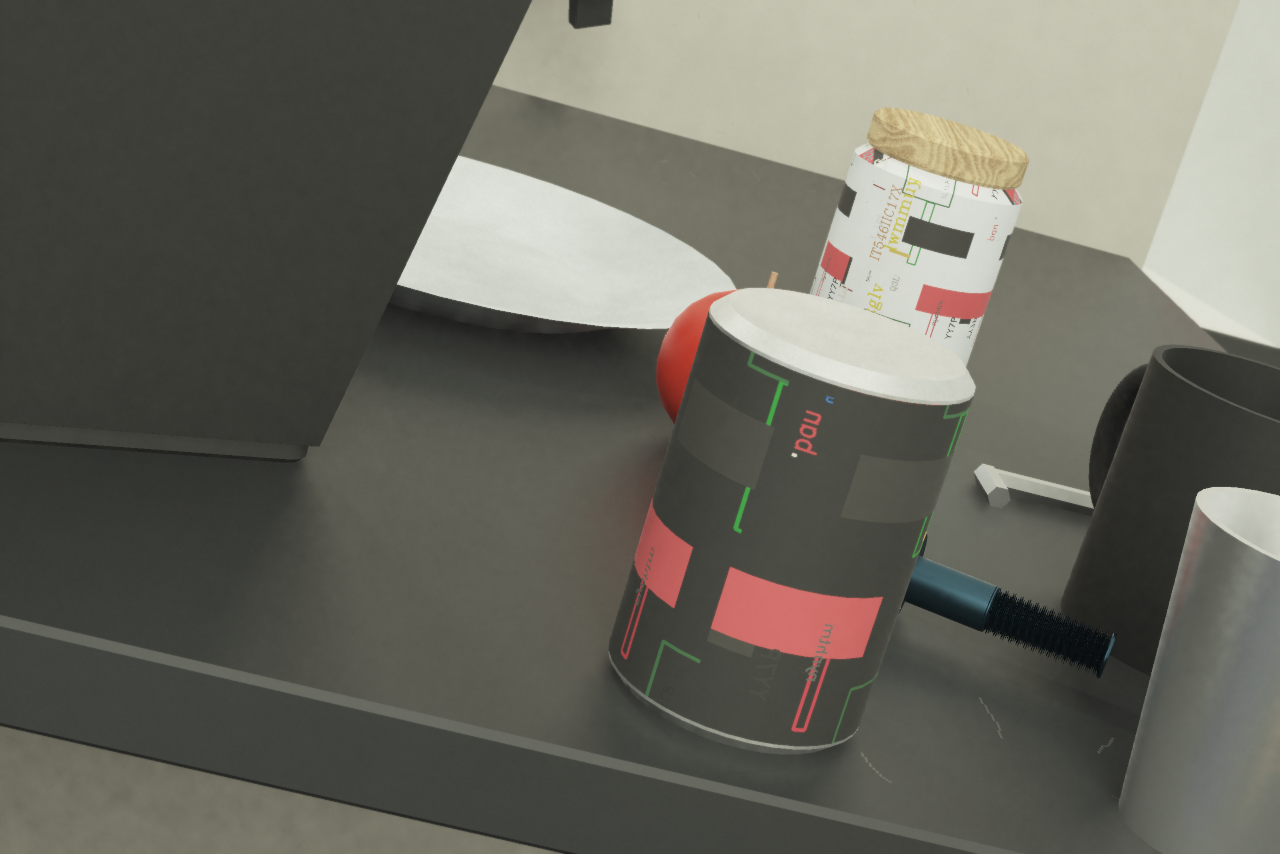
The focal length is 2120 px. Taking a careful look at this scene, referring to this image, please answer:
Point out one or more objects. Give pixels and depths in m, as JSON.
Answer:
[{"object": "jar", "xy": [923, 225], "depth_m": 0.896}, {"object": "hex key", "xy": [1029, 490], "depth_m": 0.853}]

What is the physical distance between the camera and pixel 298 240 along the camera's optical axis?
606mm

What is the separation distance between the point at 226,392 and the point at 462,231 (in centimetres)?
36.8

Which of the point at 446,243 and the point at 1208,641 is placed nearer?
the point at 1208,641

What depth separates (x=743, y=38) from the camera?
1.41 meters

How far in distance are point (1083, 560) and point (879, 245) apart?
21.7 cm

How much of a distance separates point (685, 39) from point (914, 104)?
160mm

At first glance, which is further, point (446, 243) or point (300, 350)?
point (446, 243)

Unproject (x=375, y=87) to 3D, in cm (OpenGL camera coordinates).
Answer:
(-7.2, 9.2, -57.6)

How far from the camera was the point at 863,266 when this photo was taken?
909mm

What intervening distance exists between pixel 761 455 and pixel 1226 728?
0.14 metres

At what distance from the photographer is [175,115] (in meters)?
0.56

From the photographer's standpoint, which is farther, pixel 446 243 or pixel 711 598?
pixel 446 243

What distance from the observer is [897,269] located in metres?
0.90

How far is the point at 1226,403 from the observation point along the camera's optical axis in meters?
0.68

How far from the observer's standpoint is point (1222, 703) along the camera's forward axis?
22.04 inches

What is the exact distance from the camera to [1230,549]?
553 mm

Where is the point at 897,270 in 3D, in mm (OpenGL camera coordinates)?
(110, 67, -903)
